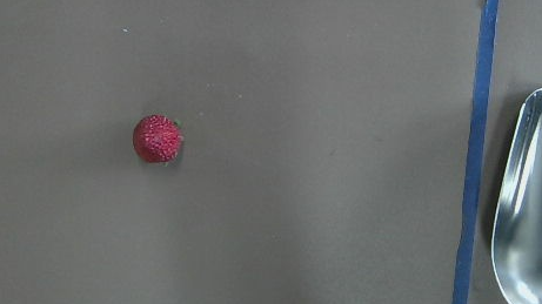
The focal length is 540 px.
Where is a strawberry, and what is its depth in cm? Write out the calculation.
Location: (156, 137)
Opposite edges: (133, 139), (181, 139)
Size in the image = 181 - 133 = 48 px
Actual size ≈ 3.0 cm
Depth = focal length × actual size / size in the image = 540 × 3.0 / 48 = 33.8 cm
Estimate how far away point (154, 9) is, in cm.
37.1
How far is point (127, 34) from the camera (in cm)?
37.3
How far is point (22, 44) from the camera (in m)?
0.379
